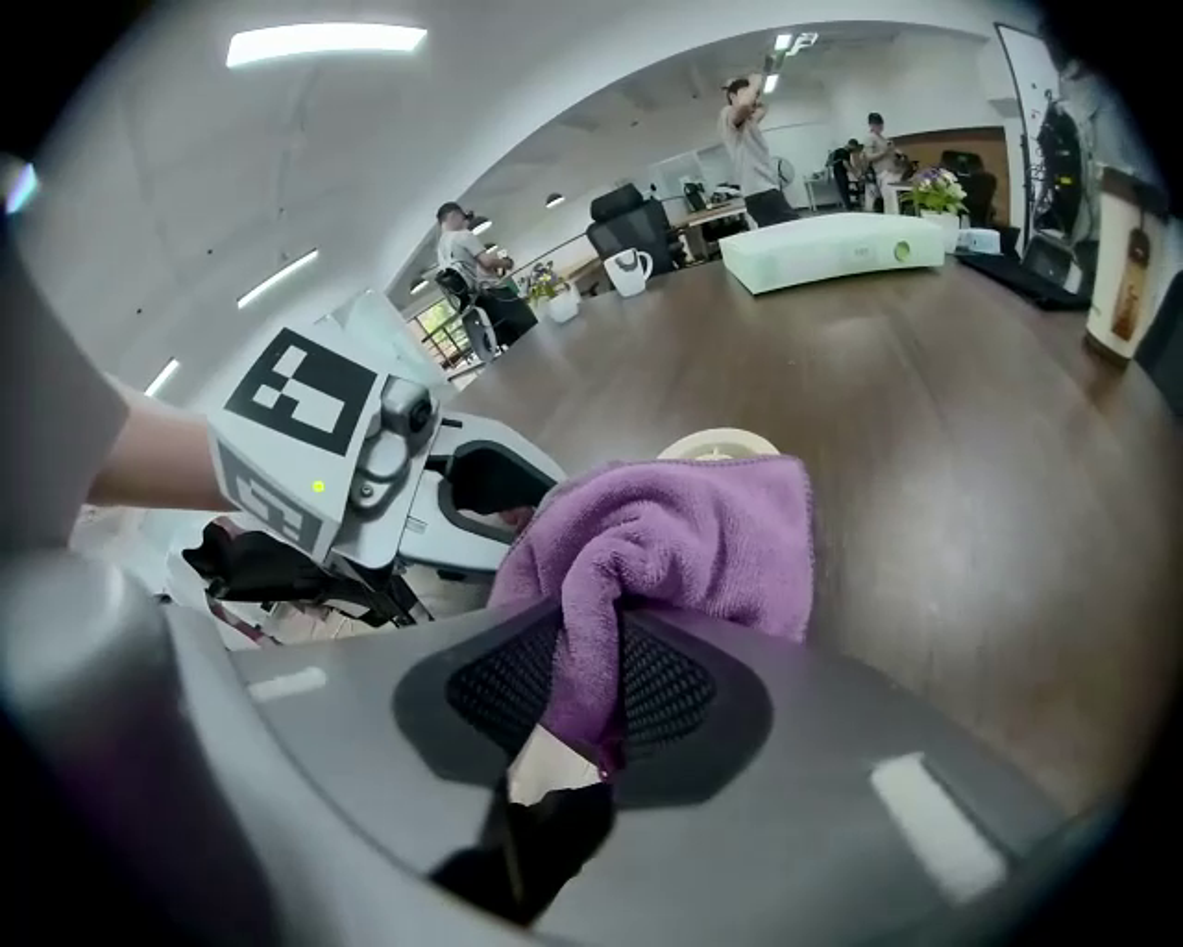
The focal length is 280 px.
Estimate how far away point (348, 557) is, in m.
0.094
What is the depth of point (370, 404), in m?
0.105
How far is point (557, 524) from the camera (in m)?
0.112
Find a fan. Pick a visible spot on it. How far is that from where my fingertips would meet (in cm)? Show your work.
Where the fingertips would meet: at (574, 594), depth ≈ 10.7 cm
Fan: at (723, 444), depth ≈ 13.6 cm
Ahead = object depth - fingertip depth = 13.6 - 10.7 = 2.9 cm
Right of the fingertips ≈ 7.5 cm
Down from the fingertips ≈ -6.2 cm
Straight-line distance = √(ahead² + right² + down²) = √(2.9² + 7.5² + (-6.2)²) = 10.2 cm
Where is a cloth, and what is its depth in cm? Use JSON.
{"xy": [684, 539], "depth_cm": 9.9}
